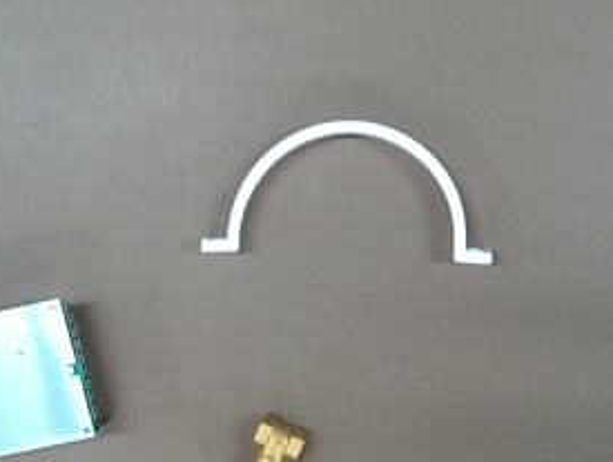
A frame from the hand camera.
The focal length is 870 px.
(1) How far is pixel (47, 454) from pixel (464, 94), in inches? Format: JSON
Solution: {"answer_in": 15.6}
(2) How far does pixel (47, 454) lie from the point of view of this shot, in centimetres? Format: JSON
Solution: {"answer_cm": 63.0}
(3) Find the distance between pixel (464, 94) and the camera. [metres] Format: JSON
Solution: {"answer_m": 0.600}
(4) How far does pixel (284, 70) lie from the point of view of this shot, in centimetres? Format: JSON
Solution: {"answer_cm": 60.5}
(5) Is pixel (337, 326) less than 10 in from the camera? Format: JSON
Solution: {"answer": false}
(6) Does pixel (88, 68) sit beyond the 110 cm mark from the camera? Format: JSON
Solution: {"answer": false}
